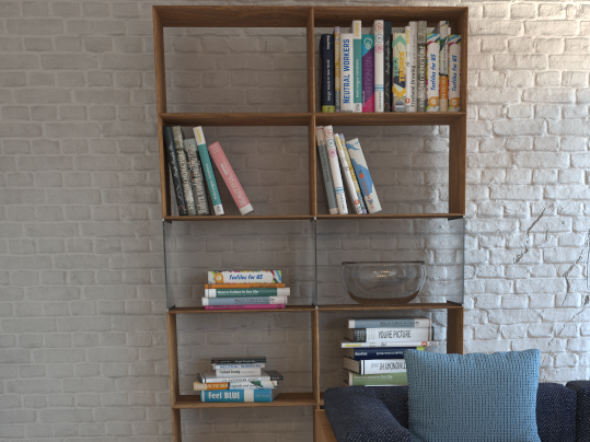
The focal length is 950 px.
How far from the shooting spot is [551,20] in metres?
4.75

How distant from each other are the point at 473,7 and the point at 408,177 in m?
0.82

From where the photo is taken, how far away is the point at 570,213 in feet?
15.5

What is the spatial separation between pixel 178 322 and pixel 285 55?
1.33 meters

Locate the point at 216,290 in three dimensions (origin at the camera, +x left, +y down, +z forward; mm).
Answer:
(349, 306, 4284)

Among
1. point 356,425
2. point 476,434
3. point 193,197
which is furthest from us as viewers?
point 193,197

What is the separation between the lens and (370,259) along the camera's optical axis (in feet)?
15.4

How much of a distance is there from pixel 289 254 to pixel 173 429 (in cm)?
103

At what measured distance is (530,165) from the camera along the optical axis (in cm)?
472

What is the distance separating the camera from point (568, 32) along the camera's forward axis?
4748mm

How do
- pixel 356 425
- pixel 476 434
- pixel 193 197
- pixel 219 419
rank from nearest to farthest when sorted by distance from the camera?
pixel 356 425 < pixel 476 434 < pixel 193 197 < pixel 219 419

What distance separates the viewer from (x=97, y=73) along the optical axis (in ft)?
15.3

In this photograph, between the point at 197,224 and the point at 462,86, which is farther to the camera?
the point at 197,224

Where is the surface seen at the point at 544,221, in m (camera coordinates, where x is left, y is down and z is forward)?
(-1.21, 0.00, 4.71)

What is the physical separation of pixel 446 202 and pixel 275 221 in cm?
82

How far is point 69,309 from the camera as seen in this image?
4.62m

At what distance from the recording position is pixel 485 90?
15.5ft

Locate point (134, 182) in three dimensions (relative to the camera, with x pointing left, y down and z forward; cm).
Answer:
(75, -17, 466)

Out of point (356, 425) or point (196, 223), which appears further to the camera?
point (196, 223)

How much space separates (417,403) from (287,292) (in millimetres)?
990

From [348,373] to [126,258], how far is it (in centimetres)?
119

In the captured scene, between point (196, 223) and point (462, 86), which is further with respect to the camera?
point (196, 223)

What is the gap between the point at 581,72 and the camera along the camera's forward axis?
4744 millimetres
